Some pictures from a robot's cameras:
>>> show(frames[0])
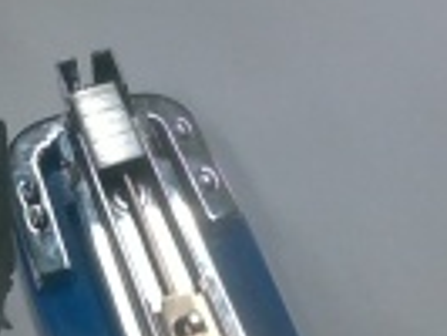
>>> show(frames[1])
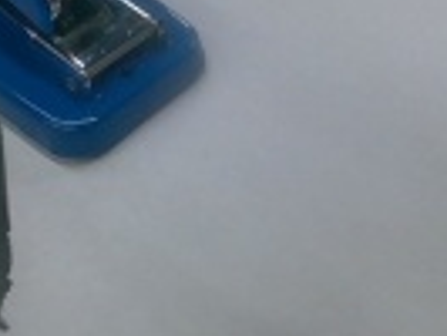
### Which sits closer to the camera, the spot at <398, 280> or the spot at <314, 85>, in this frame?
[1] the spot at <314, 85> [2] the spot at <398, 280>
2

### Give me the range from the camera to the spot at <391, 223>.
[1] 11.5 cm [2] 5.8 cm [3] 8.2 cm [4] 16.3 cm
4

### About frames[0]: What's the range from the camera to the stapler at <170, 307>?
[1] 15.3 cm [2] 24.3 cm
1

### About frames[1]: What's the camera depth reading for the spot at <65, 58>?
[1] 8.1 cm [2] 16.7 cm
2

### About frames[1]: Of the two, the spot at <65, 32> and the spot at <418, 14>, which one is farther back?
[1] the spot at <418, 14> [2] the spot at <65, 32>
1

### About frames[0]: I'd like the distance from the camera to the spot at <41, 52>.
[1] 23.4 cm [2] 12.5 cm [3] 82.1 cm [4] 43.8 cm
1

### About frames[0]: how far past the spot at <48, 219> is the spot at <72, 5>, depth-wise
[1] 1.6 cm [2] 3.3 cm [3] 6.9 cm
3

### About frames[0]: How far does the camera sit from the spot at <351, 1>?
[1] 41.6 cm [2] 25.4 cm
2

